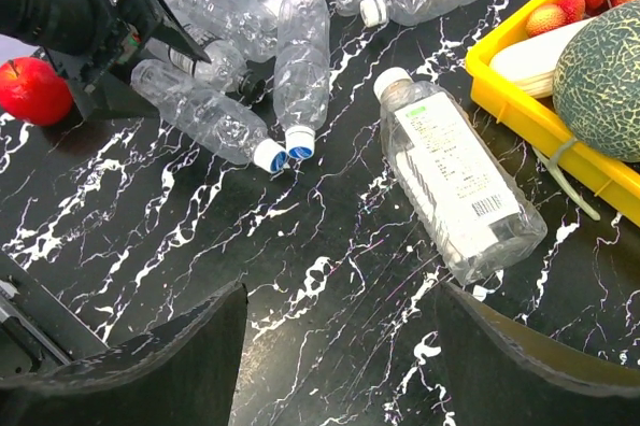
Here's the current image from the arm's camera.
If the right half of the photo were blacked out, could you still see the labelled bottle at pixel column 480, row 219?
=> No.
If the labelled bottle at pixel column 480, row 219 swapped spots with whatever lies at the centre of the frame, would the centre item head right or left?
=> Right.
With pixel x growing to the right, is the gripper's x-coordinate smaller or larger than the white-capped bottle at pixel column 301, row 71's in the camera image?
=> Larger.
